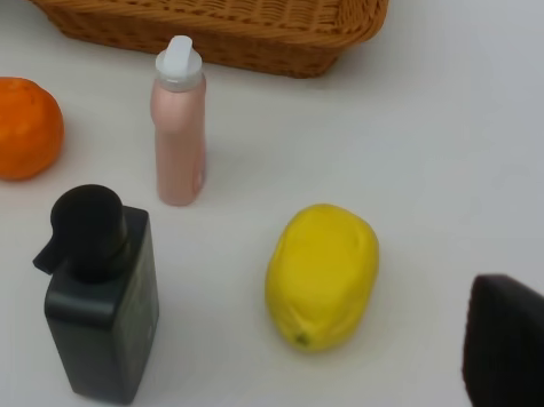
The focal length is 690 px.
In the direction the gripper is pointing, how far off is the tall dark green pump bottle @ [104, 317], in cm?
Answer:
15.2
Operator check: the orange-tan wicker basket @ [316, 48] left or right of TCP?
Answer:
right
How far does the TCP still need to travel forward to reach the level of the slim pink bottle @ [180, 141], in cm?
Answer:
29.0
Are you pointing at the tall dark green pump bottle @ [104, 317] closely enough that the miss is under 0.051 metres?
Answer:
no
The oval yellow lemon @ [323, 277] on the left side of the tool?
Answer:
no
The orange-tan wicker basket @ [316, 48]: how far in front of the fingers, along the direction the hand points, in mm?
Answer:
390
